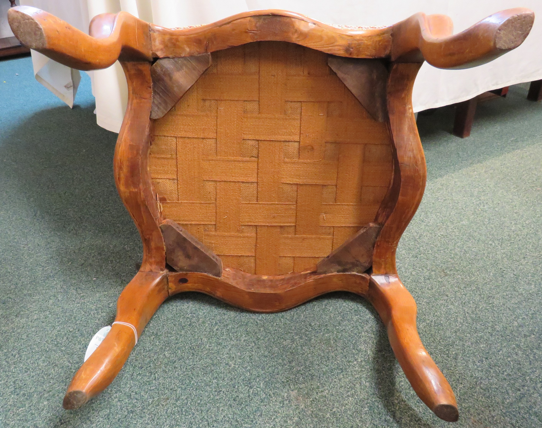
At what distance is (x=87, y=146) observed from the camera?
1.60 metres

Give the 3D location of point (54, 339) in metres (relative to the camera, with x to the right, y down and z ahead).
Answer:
(-0.41, 0.24, 0.81)

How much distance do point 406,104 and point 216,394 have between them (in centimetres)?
57

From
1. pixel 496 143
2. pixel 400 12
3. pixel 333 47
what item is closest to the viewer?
pixel 333 47

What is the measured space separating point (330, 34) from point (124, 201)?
440mm

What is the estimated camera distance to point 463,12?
50.8 inches

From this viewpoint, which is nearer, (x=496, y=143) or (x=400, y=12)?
(x=400, y=12)

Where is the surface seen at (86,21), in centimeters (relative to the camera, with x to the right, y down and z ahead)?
(-47, -49, 108)

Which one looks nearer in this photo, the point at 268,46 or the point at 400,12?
the point at 268,46

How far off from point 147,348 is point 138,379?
7cm

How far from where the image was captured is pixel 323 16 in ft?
3.54

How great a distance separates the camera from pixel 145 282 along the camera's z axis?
2.64 ft

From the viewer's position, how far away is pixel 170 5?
92 cm

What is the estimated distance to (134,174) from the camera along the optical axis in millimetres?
730

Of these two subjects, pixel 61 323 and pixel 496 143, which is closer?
pixel 61 323

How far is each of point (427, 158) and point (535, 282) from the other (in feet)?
2.28

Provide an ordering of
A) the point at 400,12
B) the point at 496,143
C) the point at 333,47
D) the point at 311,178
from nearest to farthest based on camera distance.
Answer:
1. the point at 333,47
2. the point at 311,178
3. the point at 400,12
4. the point at 496,143

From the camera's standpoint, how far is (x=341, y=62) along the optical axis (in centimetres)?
70

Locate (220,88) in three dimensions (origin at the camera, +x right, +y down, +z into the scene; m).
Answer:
(-0.09, -0.21, 0.73)

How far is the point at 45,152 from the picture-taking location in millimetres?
1570

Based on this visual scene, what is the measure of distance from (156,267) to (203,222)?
13 centimetres

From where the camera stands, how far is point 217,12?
3.12ft

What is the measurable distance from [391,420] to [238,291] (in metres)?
0.35
